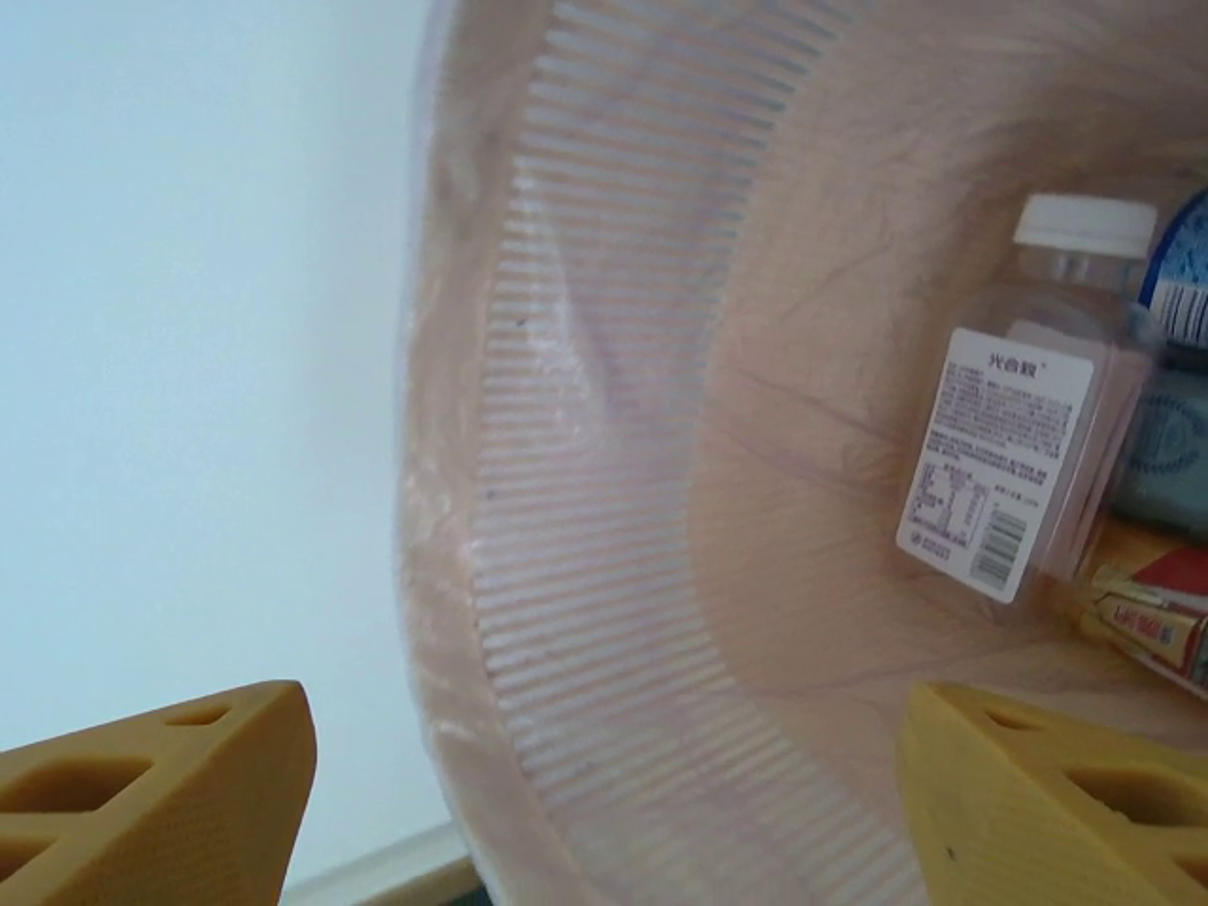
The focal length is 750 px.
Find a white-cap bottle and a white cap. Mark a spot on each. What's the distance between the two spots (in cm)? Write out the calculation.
White-cap bottle: pixel (1050, 357), depth ≈ 25.0 cm
White cap: pixel (1114, 227), depth ≈ 24.7 cm
Gap in the image plane ≈ 4.8 cm
Depth gap = 25.0 - 24.7 = 0.3 cm
Straight-line distance = √(gap in the image plane² + depth gap²) = √(4.8² + 0.3²) = 4.8 cm
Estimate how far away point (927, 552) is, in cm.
29.6
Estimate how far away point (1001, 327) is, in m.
0.265
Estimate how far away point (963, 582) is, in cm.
28.0
